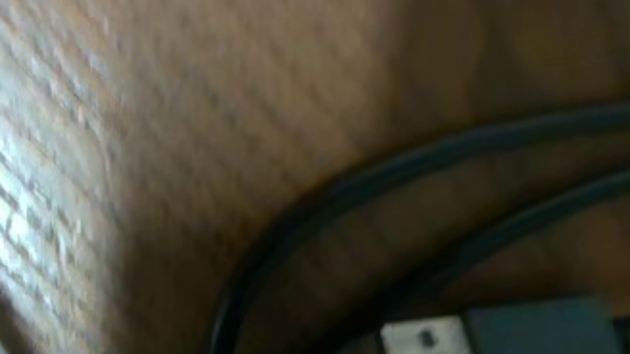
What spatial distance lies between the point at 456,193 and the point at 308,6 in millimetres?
35

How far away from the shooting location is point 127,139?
3.21 inches

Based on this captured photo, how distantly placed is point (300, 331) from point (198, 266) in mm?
19

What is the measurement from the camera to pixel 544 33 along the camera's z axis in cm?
9.3

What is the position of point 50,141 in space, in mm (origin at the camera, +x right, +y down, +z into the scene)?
(-35, -5, 79)

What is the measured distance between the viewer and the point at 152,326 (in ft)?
0.289

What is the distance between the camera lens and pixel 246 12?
8.2 cm

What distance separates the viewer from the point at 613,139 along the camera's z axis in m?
0.100

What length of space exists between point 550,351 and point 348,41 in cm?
5.8

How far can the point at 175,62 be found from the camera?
0.081 metres

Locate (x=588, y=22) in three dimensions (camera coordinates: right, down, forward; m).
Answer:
(0.038, -0.021, 0.094)

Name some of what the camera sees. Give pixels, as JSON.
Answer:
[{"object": "black cable", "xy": [227, 337]}]

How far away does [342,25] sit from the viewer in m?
0.085

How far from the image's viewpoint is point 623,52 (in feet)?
0.317
